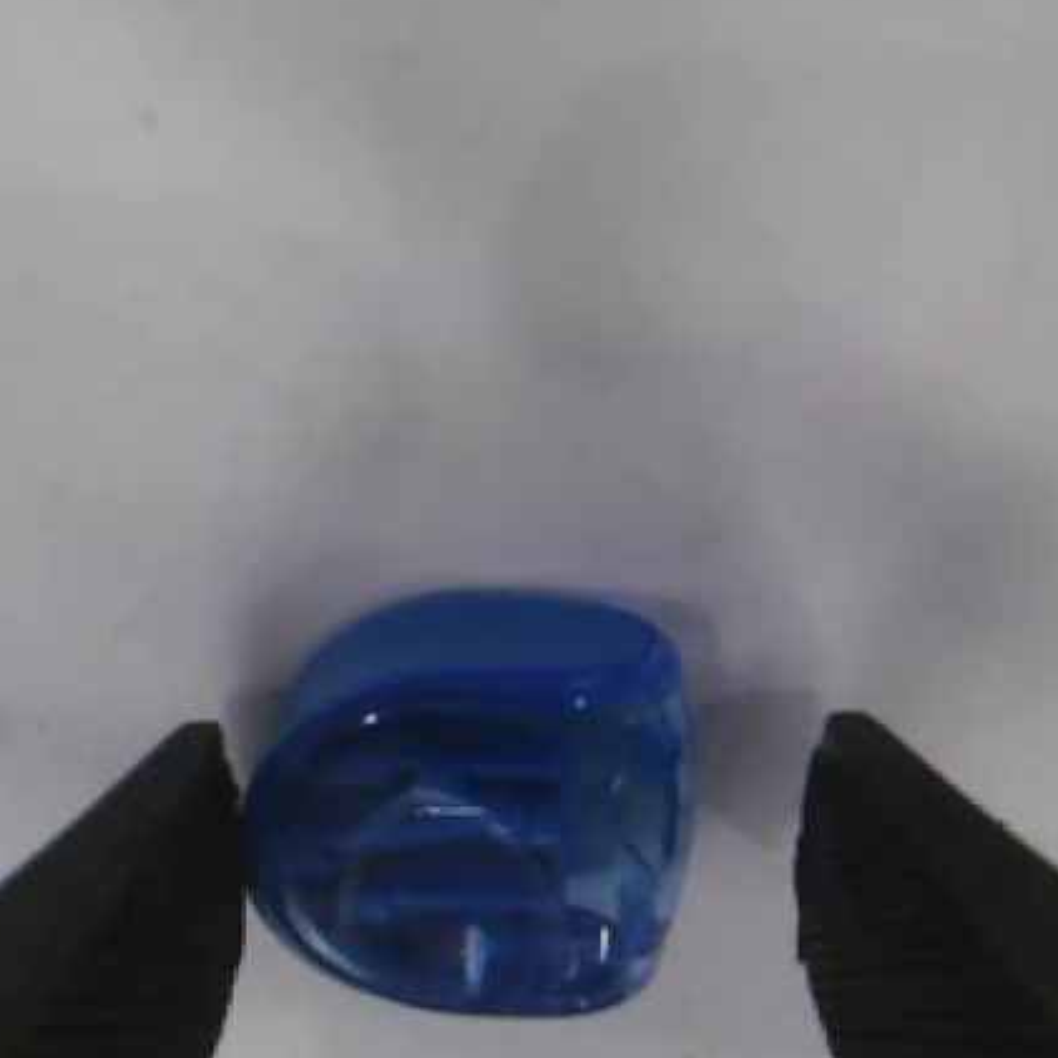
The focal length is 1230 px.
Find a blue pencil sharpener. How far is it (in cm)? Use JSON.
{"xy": [473, 802], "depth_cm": 10.8}
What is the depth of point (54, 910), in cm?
8.4
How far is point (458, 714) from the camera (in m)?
0.107
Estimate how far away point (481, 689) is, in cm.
10.7
